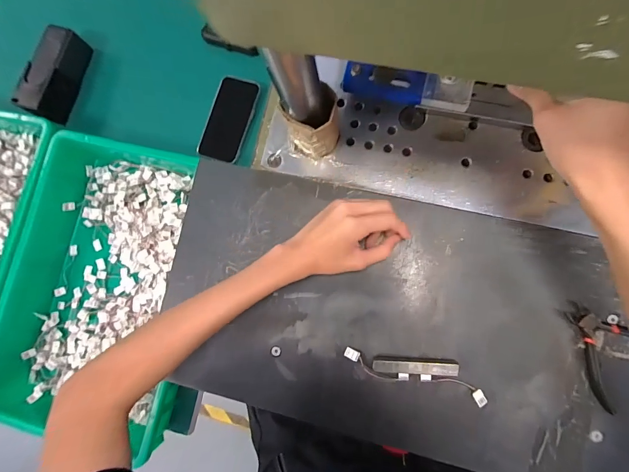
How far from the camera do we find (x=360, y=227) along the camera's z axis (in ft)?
1.163

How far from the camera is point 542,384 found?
37.6cm

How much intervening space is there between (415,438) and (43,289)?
2.005 feet

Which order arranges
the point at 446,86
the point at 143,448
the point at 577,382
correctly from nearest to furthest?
the point at 446,86
the point at 577,382
the point at 143,448

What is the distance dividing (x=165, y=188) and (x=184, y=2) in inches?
15.36

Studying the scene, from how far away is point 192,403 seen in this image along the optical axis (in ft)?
1.728

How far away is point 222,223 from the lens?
45.5 centimetres

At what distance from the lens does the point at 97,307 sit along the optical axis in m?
0.562

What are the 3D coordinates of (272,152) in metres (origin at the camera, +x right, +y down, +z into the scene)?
(-0.056, -0.115, 0.458)

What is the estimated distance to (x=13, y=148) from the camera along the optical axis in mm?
617

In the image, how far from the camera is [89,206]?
0.590 metres

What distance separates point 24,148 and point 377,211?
65.3 cm

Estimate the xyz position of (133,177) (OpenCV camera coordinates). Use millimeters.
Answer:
(-309, -100, 580)

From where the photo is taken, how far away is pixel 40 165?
54.2 cm

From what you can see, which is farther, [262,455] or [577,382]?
[262,455]

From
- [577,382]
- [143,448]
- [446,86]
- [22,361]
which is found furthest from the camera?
[22,361]

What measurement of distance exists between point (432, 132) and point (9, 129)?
74.0cm

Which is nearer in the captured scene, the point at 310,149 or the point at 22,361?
the point at 310,149

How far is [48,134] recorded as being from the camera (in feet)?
1.822

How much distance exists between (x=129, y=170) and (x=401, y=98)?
1.535 feet

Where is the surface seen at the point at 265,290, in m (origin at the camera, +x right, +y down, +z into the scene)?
(-0.057, 0.064, 0.388)

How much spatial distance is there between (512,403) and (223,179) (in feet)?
1.486

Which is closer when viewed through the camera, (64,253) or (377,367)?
(377,367)
